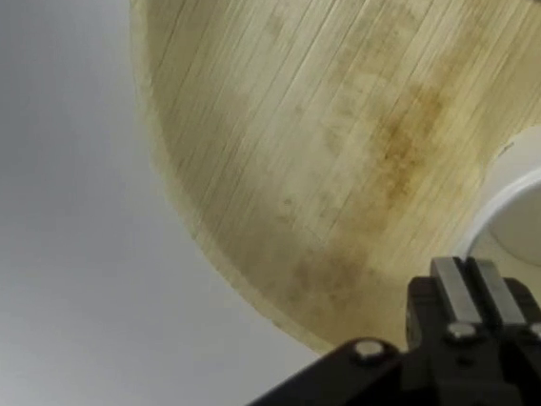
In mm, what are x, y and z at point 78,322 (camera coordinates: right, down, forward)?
(-95, 60, 338)

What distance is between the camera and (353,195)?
0.256 meters

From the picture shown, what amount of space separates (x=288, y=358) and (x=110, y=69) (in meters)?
0.156

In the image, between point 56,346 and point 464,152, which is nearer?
point 464,152

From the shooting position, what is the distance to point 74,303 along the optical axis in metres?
0.335

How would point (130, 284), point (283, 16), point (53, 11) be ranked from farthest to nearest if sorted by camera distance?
point (130, 284) > point (53, 11) > point (283, 16)

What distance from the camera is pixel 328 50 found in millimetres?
242

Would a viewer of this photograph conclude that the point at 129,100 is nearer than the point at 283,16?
No

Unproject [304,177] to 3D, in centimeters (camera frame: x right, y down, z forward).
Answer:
(1.4, -1.0, 25.7)

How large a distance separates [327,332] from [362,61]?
0.342ft

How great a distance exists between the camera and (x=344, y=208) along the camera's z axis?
258 millimetres

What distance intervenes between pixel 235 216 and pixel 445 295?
12.2cm

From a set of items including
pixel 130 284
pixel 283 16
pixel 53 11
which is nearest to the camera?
pixel 283 16

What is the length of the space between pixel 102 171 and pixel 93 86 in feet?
0.127

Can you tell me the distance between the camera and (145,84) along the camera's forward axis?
9.35 inches

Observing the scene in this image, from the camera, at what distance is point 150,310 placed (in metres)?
0.325

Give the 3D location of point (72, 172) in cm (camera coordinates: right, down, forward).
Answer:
(-9.2, -1.4, 31.8)

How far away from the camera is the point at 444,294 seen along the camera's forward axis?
0.144 meters

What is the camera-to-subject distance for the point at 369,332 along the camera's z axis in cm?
25.8

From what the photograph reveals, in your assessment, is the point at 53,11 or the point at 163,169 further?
the point at 53,11

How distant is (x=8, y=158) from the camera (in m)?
0.325

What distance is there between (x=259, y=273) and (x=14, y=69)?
154 mm

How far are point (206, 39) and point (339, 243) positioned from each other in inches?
3.67
